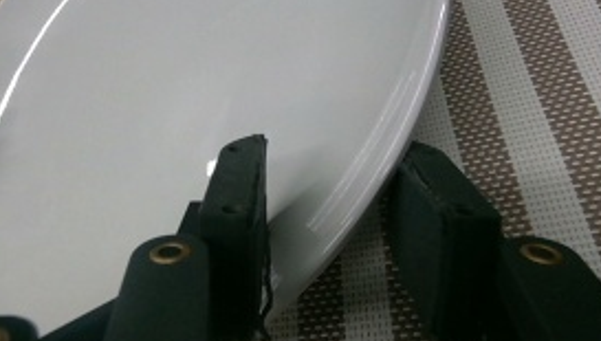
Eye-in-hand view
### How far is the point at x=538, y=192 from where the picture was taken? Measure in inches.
Approximately 4.6 in.

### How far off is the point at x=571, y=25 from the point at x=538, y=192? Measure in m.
Approximately 0.054 m.

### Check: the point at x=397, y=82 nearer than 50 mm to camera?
No.

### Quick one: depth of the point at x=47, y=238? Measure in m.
Approximately 0.157 m.

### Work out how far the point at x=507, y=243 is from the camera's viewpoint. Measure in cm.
Approximately 7.1 cm.

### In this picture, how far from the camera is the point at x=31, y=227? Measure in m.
Approximately 0.162 m.

